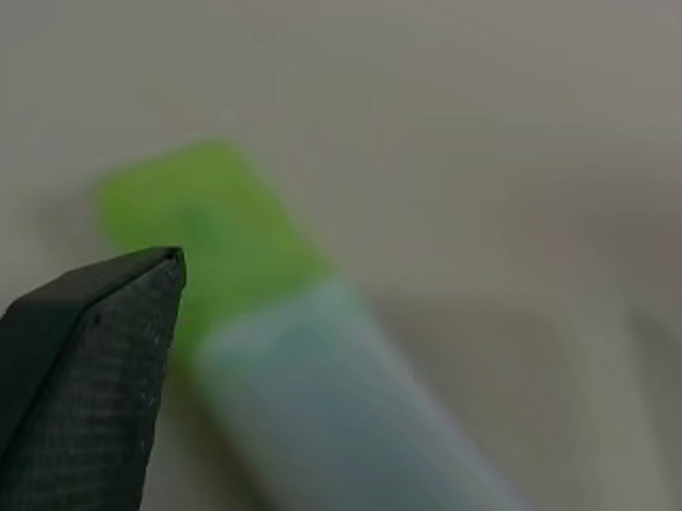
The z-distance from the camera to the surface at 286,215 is 12.2 cm.
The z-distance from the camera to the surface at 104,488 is 7.9 cm.
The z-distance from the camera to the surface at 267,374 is 10.7 cm.
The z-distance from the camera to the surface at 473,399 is 11.2 cm.
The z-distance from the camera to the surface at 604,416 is 11.4 cm.
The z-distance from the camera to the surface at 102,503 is 7.9 cm.
